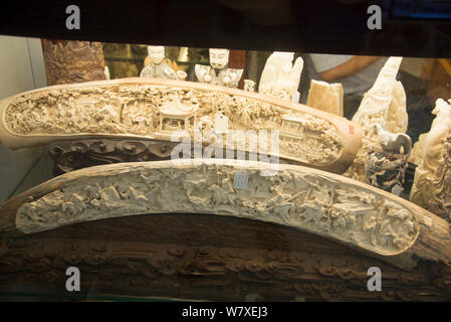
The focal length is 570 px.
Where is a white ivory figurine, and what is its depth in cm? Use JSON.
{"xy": [218, 70], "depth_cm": 104.5}
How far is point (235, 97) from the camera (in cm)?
107.4
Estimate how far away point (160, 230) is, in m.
1.071
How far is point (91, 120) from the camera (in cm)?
106.7
